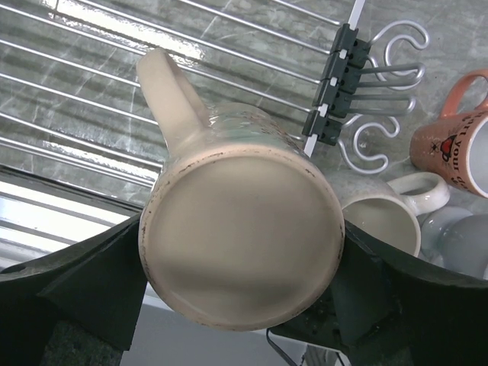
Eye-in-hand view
Q1. Put a dot at the midpoint of the pale cup at column 461, row 242 and the cream-white cup at column 385, row 217: is the cream-white cup at column 385, row 217 to the dot's right or left?
A1. left

Q2. From the camera's view, to catch the cream-white cup at column 385, row 217 before it topples sideways into the pale cup at column 461, row 242, put the support on its left or right side?
A2. right

Q3. In normalised coordinates running from -1 at the left edge to +1 at the right edge, is the salmon-red cup at column 451, row 149's horizontal coordinate negative or positive?
A3. positive

